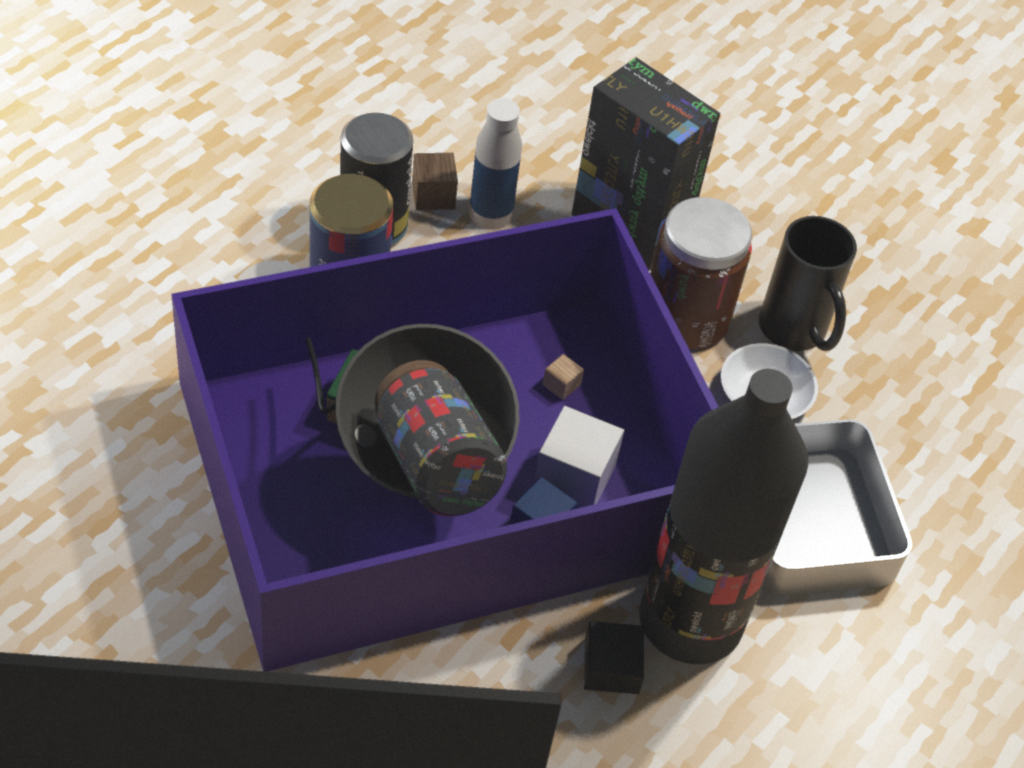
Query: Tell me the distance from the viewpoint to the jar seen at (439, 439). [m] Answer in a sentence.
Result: I'd say 1.31 metres.
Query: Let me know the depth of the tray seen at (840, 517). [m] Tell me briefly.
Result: Somewhere near 1.50 metres.
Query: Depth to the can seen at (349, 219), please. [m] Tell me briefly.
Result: Maybe 1.52 metres.
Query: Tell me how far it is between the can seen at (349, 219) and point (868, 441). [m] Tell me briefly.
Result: Somewhere around 0.49 metres.
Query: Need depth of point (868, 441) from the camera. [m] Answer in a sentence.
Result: I'd estimate 1.51 metres.
